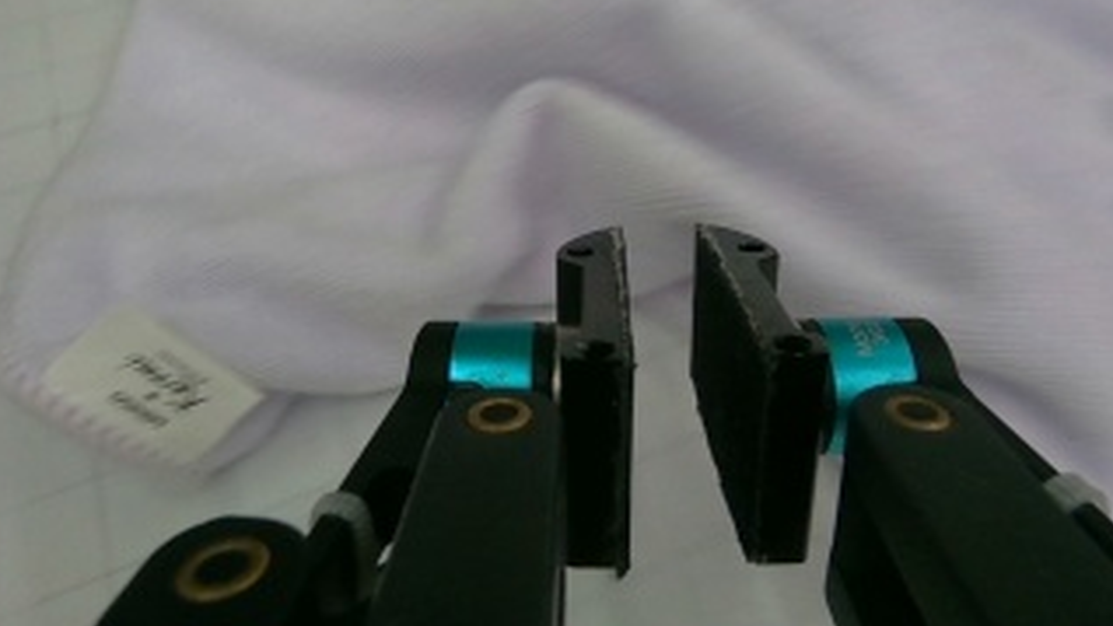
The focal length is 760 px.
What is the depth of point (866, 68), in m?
0.214
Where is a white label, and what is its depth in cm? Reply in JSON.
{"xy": [155, 379], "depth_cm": 16.0}
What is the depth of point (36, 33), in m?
0.209
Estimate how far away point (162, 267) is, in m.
0.174
